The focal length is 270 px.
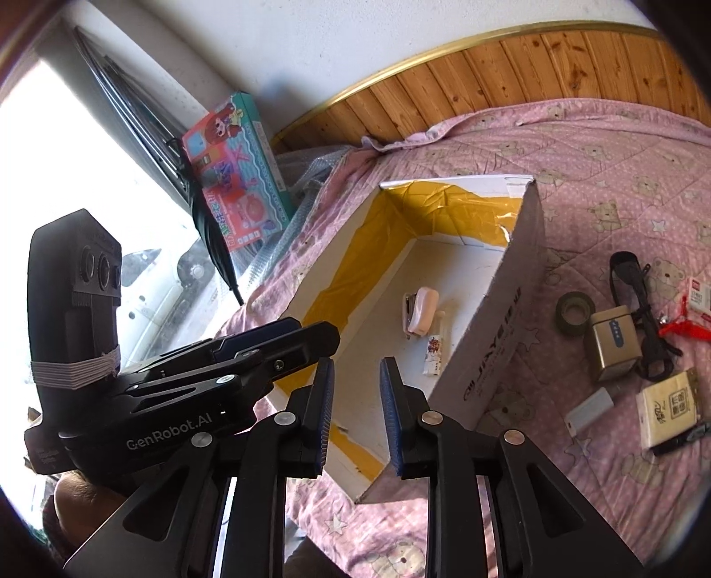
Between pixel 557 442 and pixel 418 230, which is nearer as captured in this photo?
pixel 557 442

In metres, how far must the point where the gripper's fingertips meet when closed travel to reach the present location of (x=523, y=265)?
0.17

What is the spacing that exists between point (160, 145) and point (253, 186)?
1.687ft

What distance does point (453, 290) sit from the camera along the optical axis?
342 millimetres

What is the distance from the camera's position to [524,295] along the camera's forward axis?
0.717ft

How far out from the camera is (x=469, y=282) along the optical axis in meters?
0.33

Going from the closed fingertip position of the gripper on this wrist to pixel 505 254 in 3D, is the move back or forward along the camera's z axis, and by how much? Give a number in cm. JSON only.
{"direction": "forward", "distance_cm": 4.7}

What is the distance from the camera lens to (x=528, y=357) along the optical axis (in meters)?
0.23

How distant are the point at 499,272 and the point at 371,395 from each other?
8.65 inches

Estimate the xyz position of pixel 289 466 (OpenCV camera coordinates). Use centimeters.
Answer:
(-1.8, 4.8, 6.5)

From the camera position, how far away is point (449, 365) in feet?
0.51

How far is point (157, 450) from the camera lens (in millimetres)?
62

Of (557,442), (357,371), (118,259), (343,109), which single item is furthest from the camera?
(343,109)

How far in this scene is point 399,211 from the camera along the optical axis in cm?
39.8

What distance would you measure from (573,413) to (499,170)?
16.27 inches

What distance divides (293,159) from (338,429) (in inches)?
30.75

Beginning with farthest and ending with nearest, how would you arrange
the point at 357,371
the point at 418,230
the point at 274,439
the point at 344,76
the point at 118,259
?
the point at 344,76
the point at 418,230
the point at 357,371
the point at 118,259
the point at 274,439

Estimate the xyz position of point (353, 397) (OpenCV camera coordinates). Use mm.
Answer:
(1, 133, 338)

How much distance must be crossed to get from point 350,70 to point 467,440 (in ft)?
2.58

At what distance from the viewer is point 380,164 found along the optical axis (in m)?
0.68

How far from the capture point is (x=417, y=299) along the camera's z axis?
32.7 cm

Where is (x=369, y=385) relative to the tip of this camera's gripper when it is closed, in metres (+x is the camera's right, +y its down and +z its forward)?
(0.021, 0.079, 0.204)

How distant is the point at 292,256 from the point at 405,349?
1.433 ft

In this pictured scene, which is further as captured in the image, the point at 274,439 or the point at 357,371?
the point at 357,371

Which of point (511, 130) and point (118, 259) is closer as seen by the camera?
point (118, 259)

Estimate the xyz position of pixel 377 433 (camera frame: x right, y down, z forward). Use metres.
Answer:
(0.029, 0.160, 0.286)

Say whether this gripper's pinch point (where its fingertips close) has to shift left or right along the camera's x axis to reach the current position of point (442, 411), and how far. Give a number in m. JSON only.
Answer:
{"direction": "right", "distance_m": 0.060}
